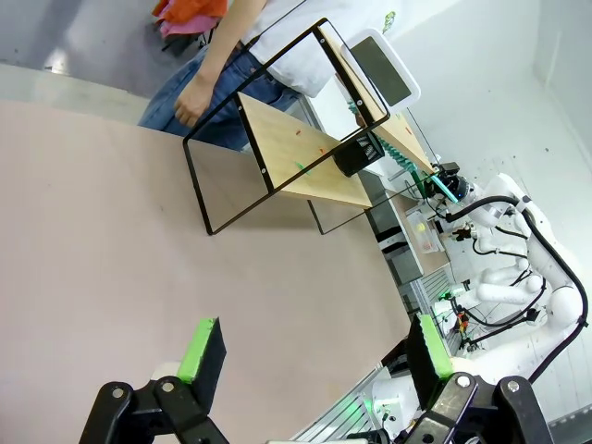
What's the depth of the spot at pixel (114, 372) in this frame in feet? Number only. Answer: 1.1
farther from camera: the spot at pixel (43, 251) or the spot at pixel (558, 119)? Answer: spot at pixel (558, 119)
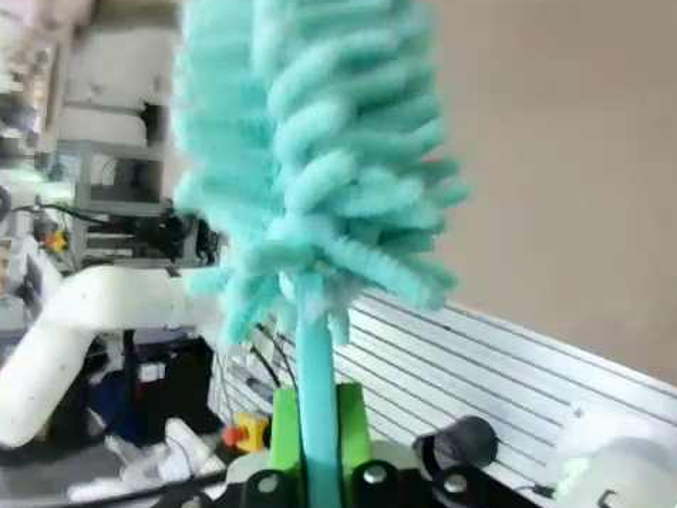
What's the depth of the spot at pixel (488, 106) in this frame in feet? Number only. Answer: 1.7
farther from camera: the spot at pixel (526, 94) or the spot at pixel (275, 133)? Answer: spot at pixel (526, 94)
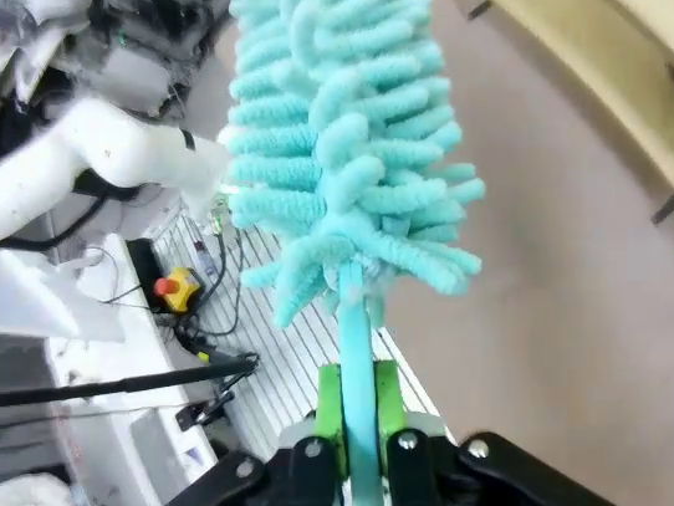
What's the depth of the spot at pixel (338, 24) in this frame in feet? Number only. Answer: 0.4
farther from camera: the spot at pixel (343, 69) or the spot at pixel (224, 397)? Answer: spot at pixel (224, 397)
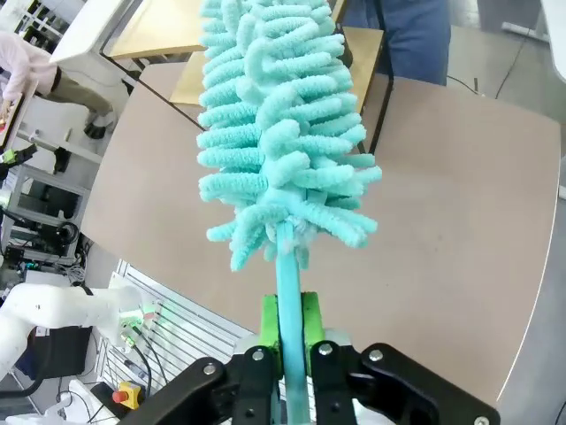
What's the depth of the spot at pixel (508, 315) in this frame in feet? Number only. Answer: 1.5
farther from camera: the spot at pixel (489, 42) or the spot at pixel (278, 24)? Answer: spot at pixel (489, 42)
